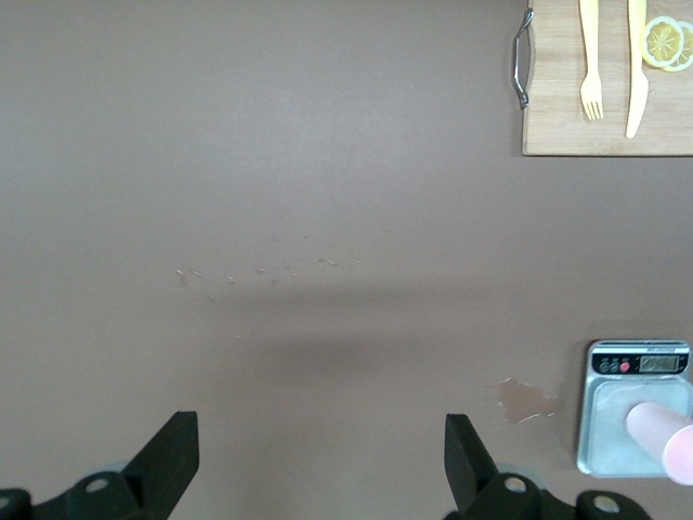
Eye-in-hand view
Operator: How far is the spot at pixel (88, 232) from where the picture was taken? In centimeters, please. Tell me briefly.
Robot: The spot at pixel (88, 232) appears at a camera distance of 54.8 centimetres.
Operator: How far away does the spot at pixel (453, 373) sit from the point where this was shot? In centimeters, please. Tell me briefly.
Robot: The distance from the camera to the spot at pixel (453, 373) is 59.9 centimetres.
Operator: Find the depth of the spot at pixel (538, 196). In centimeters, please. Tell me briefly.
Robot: The range from the camera to the spot at pixel (538, 196) is 56.4 centimetres.
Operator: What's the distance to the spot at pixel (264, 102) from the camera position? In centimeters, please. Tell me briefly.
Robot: The distance between the lens and the spot at pixel (264, 102) is 53.2 centimetres.
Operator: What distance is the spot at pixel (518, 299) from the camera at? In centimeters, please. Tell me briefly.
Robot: From where the picture was taken, the spot at pixel (518, 299) is about 58.5 centimetres away.
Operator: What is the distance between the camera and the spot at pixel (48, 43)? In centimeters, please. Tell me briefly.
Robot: The z-distance from the camera to the spot at pixel (48, 43) is 51.1 centimetres.
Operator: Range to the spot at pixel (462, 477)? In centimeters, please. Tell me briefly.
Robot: Seen from the camera, the spot at pixel (462, 477) lies at a depth of 12.7 centimetres.
